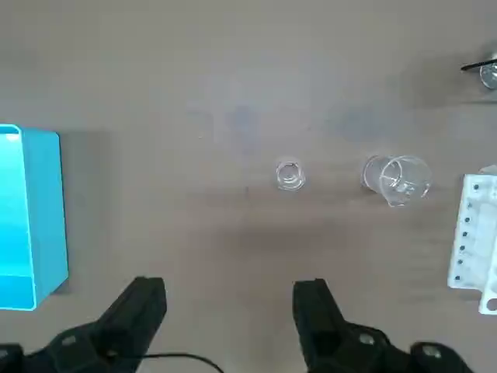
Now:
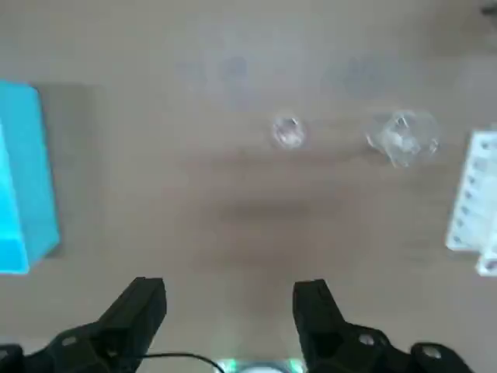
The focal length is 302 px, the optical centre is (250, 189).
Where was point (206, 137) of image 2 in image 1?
[213, 178]
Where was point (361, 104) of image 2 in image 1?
[357, 149]
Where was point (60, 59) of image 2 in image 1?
[82, 108]
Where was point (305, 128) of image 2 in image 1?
[305, 171]
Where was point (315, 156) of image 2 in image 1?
[315, 197]
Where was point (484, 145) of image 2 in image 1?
[475, 187]
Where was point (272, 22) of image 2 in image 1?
[274, 76]
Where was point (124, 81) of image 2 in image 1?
[138, 127]
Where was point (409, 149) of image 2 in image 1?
[403, 190]
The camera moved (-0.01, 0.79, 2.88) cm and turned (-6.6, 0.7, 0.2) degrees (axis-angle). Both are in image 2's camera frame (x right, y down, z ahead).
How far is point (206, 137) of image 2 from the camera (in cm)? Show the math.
In image 1: (213, 178)
Lens distortion: small
With the camera's turn undone = (213, 178) rotated by (6.6, -0.7, -0.2) degrees = (209, 143)
Shift in y = 143 − 137 = 6 px, too small to triangulate
Depth by eye ≈ 53.6 cm
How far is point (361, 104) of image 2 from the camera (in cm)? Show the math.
In image 1: (357, 149)
Lens distortion: small
With the camera's turn undone = (357, 149) rotated by (6.6, -0.7, -0.2) degrees = (355, 113)
Shift in y = 113 − 104 = 9 px, too small to triangulate
Depth by eye ≈ 51.1 cm
